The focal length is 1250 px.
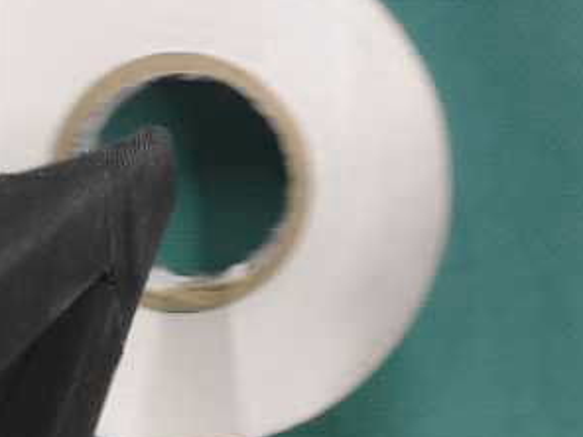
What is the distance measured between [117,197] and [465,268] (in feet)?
0.229

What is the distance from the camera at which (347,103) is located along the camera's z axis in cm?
17.5

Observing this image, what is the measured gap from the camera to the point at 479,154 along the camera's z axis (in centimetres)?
19.4

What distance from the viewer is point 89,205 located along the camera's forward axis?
0.135 metres

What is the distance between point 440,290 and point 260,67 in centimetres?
4.7

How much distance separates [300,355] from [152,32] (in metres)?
0.050

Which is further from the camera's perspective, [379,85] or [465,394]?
[465,394]

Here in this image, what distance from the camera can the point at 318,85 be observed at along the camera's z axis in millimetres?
175

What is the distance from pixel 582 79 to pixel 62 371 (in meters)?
0.096

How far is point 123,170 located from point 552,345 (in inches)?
3.25

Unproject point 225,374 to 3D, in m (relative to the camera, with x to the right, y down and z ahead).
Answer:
(-0.009, 0.022, 0.178)

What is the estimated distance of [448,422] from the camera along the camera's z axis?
0.645 feet

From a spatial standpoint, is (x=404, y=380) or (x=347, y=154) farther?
(x=404, y=380)

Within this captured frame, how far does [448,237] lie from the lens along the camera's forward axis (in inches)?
7.65

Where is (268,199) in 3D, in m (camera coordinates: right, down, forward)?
(-0.003, -0.003, 0.193)

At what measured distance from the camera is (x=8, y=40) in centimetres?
17.4

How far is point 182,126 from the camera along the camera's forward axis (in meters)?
0.192

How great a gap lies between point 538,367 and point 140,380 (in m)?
0.062

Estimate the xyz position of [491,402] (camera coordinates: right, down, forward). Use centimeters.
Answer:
(3.1, 2.9, 19.7)

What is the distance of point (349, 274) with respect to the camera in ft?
0.581
